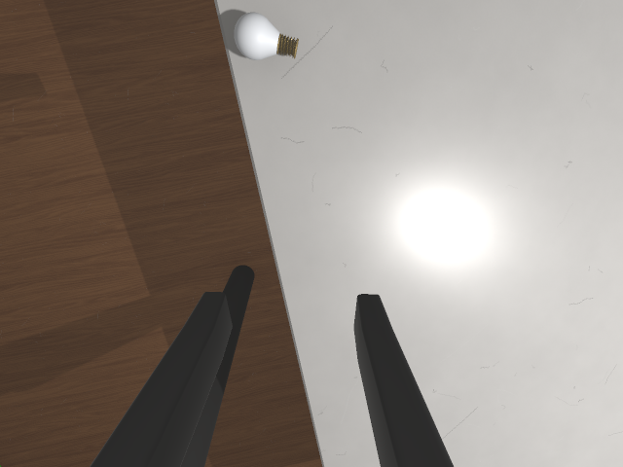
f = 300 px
Operator: Is the bulb located at (261, 38) within a radius of 37 cm around the gripper fingertips?
Robot: Yep.
Operator: What is the depth value of the spot at (562, 113)? Measure in centimetres.
Robot: 22.9 cm.
Operator: The spot at (583, 91) sideways from the fingers: how far? Measure in centimetres.
Robot: 20.8 cm to the right.
